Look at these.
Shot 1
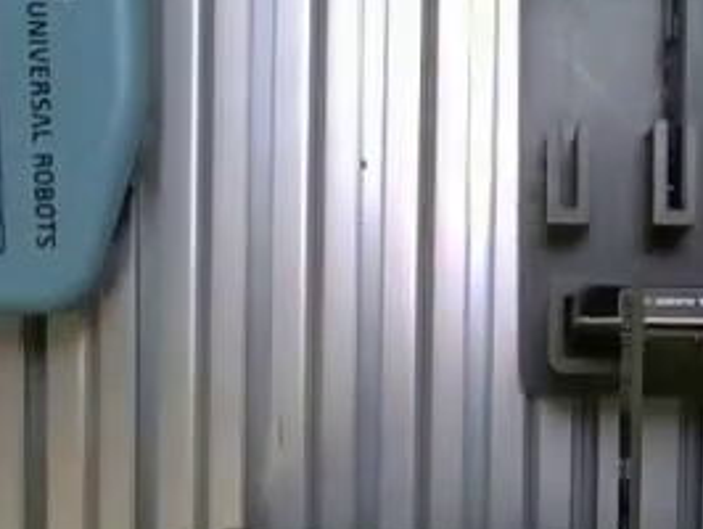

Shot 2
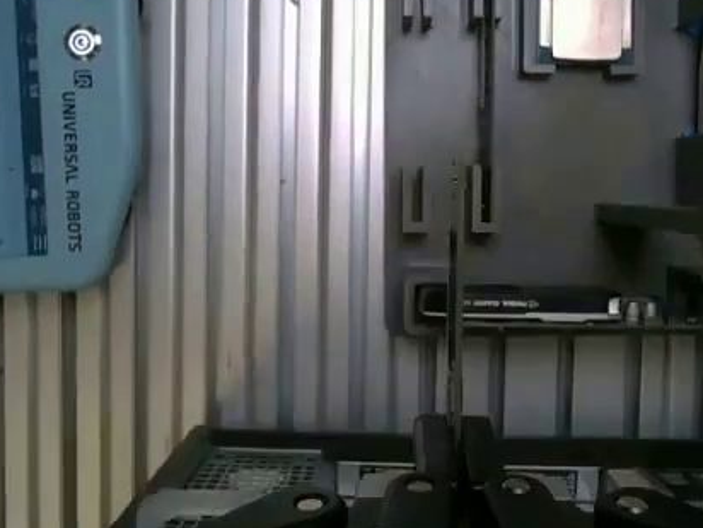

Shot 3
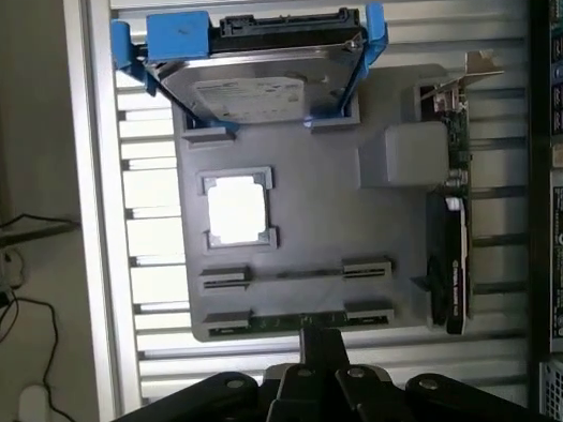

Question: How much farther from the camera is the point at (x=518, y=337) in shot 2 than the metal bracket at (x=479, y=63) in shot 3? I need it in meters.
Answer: 0.170m

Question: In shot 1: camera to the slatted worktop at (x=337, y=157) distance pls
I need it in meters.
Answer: approximately 0.392m

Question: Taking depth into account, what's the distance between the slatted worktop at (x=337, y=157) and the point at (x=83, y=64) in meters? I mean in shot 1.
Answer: approximately 0.088m

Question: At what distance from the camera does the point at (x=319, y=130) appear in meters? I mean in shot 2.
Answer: approximately 0.372m

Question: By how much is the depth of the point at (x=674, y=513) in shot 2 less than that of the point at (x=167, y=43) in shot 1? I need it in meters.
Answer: 0.309m

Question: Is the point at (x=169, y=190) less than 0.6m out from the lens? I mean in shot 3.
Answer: yep

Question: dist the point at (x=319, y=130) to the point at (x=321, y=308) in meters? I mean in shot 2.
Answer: approximately 0.099m

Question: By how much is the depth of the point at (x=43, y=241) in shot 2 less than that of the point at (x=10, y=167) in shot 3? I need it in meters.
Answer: 0.836m

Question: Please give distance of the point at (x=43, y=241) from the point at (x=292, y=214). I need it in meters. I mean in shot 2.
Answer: approximately 0.127m

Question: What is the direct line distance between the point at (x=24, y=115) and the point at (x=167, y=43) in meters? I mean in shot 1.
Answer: approximately 0.061m

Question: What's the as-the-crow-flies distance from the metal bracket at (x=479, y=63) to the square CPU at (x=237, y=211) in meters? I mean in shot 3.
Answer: approximately 0.190m

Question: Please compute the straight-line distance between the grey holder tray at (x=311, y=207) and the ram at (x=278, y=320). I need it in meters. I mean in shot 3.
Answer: approximately 0.093m

